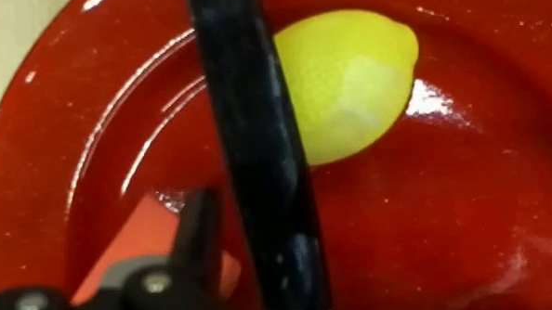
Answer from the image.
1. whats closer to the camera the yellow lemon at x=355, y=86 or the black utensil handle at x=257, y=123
the black utensil handle
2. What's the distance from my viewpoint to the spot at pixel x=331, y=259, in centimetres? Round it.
~24 centimetres
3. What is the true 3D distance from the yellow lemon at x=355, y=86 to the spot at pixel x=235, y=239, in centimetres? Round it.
~7 centimetres
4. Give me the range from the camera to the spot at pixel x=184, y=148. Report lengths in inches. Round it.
~10 inches
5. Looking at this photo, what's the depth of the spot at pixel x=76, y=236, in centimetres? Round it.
~24 centimetres
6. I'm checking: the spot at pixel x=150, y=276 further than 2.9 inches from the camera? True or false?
true
